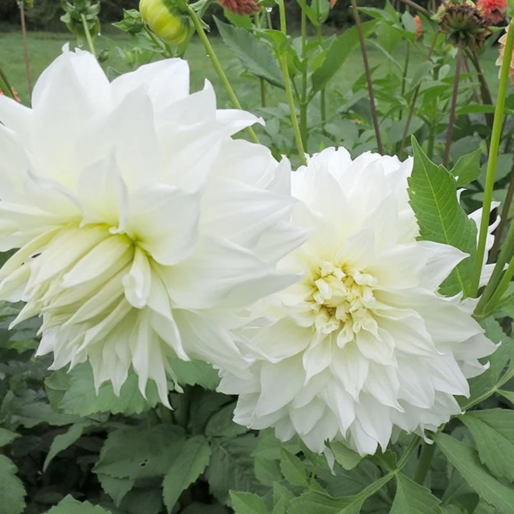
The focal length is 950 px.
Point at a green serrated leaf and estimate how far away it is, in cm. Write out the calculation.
Position in the image: (441, 215)
Endpoints: (414, 138), (467, 292)
Size in the image = √((467 − 414)² + (292 − 138)²) = 163 px
Actual size ≈ 9.9 cm
Depth = focal length × actual size / size in the image = 950 × 9.9 / 163 = 57.7 cm
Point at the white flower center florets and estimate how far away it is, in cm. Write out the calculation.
Position in the image: (342, 300)
Endpoints: (326, 261), (356, 333)
Size in the image = √((356 − 326)² + (333 − 261)²) = 78 px
Actual size ≈ 4.9 cm
Depth = focal length × actual size / size in the image = 950 × 4.9 / 78 = 59.7 cm
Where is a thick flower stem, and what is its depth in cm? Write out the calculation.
Position in the image: (218, 67)
Endpoints: (189, 5), (257, 142)
Size in the image = √((257 − 189)² + (142 − 5)²) = 153 px
Actual size ≈ 11.0 cm
Depth = focal length × actual size / size in the image = 950 × 11.0 / 153 = 68.3 cm
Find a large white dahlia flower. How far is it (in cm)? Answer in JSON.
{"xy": [129, 216], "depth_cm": 51.0}
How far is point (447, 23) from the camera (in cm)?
76.7
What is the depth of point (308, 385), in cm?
59.6
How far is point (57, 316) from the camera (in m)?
0.529
